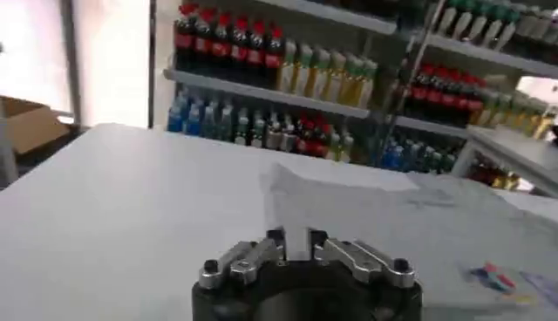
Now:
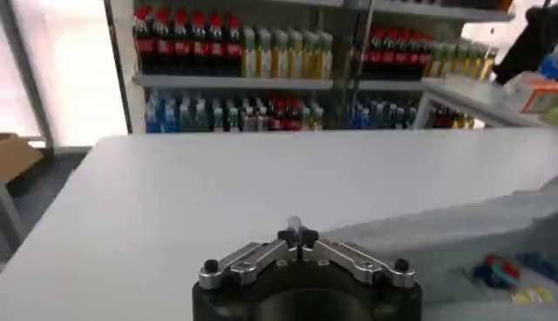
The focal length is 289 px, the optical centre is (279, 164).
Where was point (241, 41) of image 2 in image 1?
[280, 53]
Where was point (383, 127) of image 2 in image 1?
[415, 170]
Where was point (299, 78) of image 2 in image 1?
[334, 102]
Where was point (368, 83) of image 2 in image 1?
[407, 120]
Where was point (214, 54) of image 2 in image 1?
[250, 61]
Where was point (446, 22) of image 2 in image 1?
[504, 71]
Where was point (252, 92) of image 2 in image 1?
[282, 107]
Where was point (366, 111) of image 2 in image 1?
[400, 149]
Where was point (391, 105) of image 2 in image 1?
[428, 148]
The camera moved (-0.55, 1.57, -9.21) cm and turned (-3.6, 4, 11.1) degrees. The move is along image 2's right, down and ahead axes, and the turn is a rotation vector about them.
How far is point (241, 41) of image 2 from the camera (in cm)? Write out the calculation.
In image 1: (280, 53)
Lens distortion: small
Without the rotation = (280, 53) rotated by (3.6, -4, -11.1) degrees = (236, 35)
Parallax in y = 35 - 41 = -6 px, too small to triangulate
Depth by eye ≈ 124.8 cm
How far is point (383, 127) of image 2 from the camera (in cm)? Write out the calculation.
In image 1: (415, 170)
Lens distortion: small
Without the rotation = (415, 170) rotated by (3.6, -4, -11.1) degrees = (389, 128)
Parallax in x = 389 - 383 = 6 px, too small to triangulate
Depth by eye ≈ 158.7 cm
